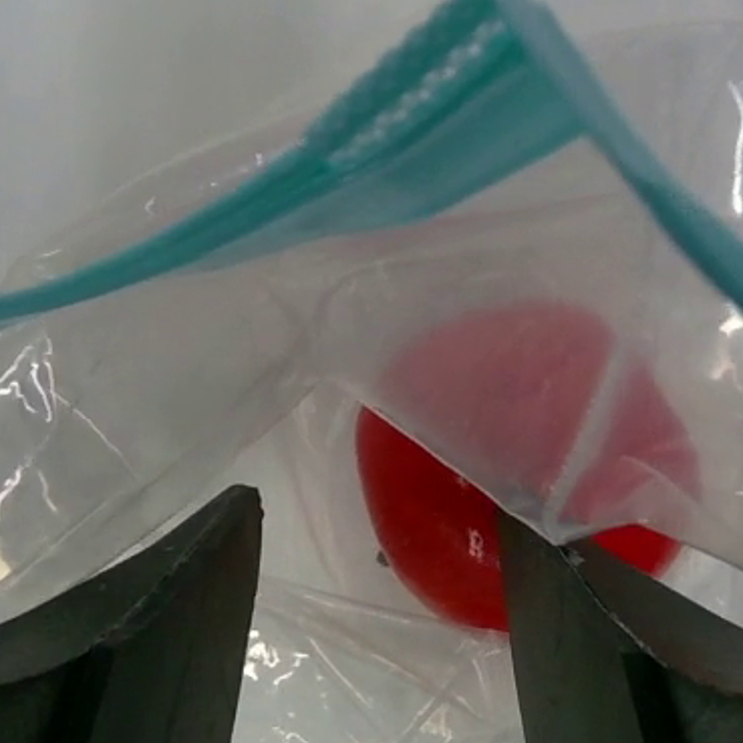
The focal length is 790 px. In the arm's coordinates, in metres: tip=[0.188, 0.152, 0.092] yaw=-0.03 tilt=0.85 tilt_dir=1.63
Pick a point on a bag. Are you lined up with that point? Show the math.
Bag: pixel (703, 256)
Going straight down, the gripper lands at: (406, 455)
Offset right in the image ≈ 0.078 m
Offset up in the image ≈ 0.055 m
Image right, in the arm's axes = (cos(yaw), sin(yaw)) = (cos(-0.03), sin(-0.03)) = (1.000, -0.030)
Image up, in the arm's axes = (-sin(yaw), cos(yaw)) = (0.030, 1.000)
Move = offset right · image right + offset up · image up = 0.078 · (1.000, -0.030) + 0.055 · (0.030, 1.000) = (0.080, 0.053) m
Target = tip + move = (0.188, 0.152) + (0.080, 0.053) = (0.268, 0.205) m
Distance to move = √(0.080² + 0.053²) = 0.096 m
Lined up (within 0.02 m)? 0.096 ≥ 0.02, so no
